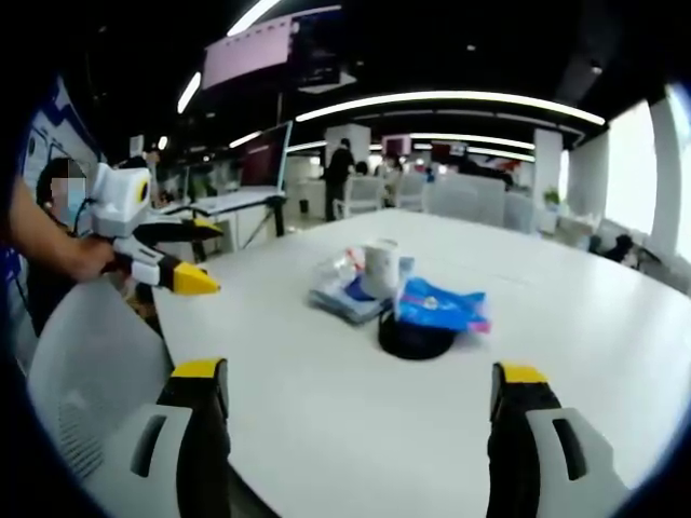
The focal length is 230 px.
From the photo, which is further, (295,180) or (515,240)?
(295,180)

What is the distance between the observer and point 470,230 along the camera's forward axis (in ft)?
2.800

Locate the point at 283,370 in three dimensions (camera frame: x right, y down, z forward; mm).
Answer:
(-84, 126, 236)

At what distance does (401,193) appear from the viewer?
9.701 feet

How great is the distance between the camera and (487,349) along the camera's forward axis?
10.12 inches

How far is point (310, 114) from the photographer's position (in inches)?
178.06

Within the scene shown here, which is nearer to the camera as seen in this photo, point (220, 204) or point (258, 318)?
point (258, 318)

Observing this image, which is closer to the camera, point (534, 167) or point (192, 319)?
point (192, 319)

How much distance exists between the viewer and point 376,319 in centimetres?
33.3

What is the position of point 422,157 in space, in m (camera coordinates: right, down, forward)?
(1.666, -2.638, 5.126)

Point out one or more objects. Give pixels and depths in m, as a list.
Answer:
- tabletop (355, 432): 0.167 m

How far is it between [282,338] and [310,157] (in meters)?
5.441

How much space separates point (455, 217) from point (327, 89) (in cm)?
327.7

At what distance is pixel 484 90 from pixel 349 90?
2558 millimetres

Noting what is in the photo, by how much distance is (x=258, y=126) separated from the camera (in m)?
4.305

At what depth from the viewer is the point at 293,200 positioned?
196.39 inches

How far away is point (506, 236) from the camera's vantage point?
2.591 feet

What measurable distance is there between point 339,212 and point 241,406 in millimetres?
2873
